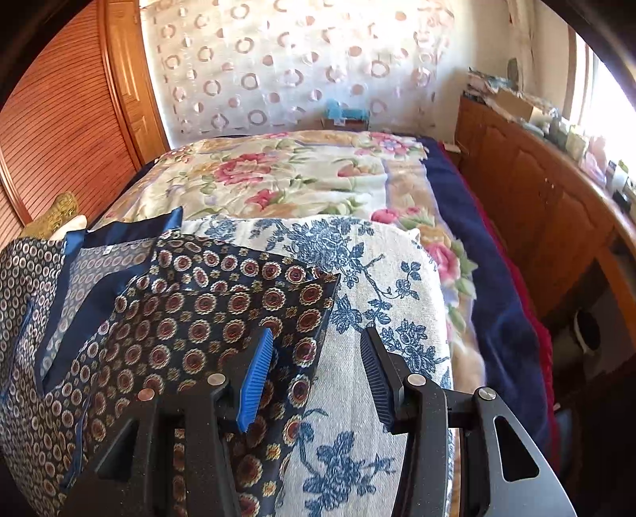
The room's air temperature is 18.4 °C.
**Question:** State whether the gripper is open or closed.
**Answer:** open

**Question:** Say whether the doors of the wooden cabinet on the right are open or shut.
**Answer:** shut

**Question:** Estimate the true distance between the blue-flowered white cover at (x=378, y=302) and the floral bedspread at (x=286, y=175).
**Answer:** 72.3 cm

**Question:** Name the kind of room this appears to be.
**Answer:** a bedroom

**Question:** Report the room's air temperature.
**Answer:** 18.4 °C

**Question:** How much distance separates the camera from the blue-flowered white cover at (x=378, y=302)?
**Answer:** 17.6 cm

